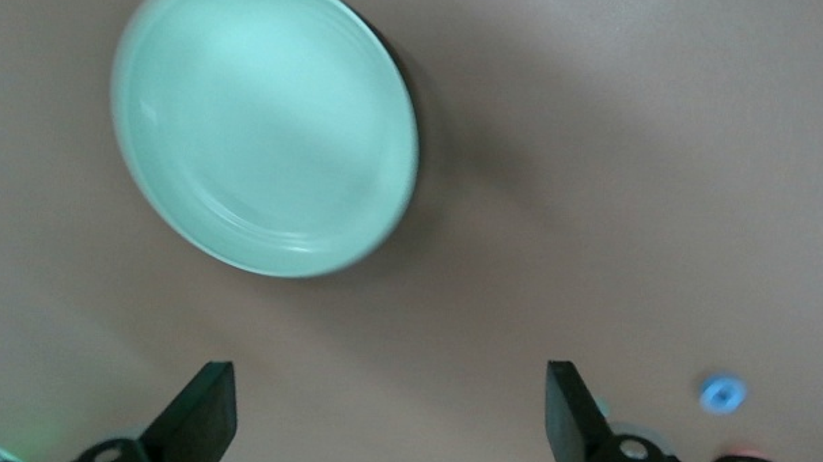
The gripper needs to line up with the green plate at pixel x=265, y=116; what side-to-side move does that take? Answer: Left by 95mm
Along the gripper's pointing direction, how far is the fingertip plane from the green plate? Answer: 190mm
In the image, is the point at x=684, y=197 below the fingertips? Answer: No
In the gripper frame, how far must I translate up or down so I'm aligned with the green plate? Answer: Up by 83mm
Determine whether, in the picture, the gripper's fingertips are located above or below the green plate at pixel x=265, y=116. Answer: Below
